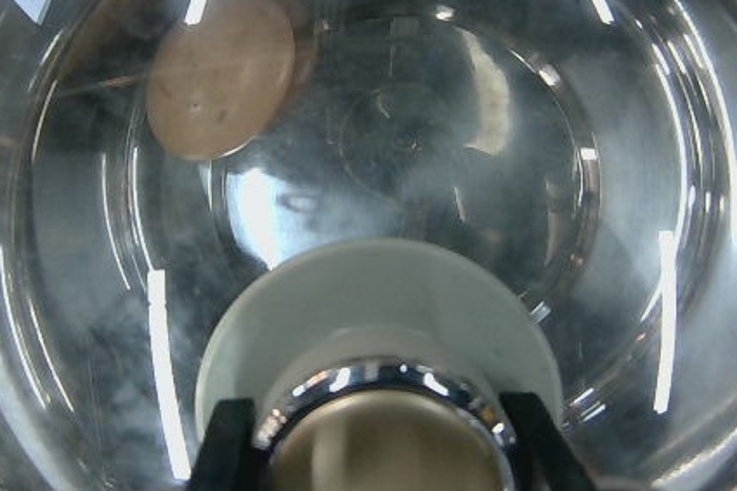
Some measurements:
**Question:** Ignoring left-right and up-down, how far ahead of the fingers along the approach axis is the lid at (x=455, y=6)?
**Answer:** The lid at (x=455, y=6): 103mm.

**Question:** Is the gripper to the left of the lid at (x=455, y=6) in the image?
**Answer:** yes

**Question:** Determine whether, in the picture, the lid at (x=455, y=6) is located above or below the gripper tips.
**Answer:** The lid at (x=455, y=6) appears above the gripper tips in the picture.

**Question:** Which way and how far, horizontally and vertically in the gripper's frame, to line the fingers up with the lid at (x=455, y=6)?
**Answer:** You'd move 32mm to the right and 94mm up.

